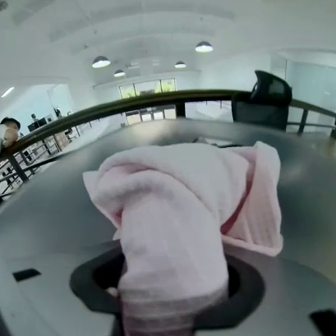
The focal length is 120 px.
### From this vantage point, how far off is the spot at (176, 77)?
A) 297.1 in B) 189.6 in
B

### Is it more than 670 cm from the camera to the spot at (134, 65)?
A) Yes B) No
B

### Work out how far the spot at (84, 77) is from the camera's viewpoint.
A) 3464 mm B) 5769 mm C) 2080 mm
A

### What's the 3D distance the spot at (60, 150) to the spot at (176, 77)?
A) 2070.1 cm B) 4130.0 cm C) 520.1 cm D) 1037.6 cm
C

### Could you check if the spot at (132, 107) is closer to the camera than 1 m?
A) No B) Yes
B

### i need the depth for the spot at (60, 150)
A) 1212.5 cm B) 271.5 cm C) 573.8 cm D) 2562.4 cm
B

